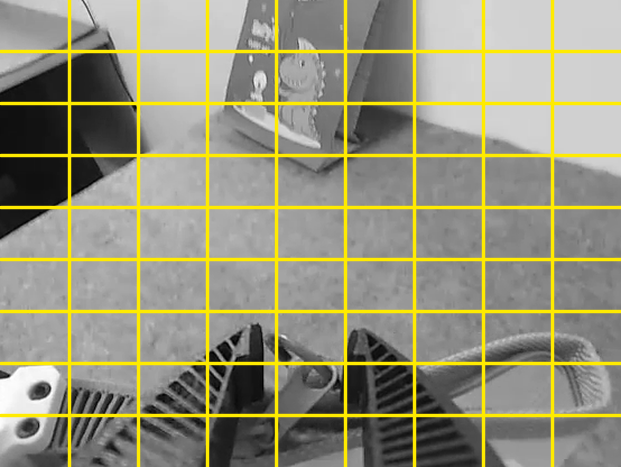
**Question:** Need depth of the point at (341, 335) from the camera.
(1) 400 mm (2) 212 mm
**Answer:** (1)

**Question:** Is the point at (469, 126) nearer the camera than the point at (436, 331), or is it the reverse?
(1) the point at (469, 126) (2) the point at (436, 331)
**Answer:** (2)

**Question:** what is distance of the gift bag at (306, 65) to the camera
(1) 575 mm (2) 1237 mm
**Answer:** (1)

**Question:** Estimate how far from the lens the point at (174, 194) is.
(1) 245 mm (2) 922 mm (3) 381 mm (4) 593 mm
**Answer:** (4)

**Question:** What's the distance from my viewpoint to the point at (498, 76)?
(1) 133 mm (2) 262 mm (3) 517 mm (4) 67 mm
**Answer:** (3)

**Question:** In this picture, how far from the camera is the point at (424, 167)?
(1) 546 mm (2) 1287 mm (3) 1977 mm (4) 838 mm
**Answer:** (1)

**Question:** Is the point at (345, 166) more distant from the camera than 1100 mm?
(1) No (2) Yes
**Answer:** (1)

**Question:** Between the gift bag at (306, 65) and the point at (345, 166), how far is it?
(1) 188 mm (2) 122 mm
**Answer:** (2)

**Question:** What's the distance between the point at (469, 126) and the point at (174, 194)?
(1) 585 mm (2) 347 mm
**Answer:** (2)

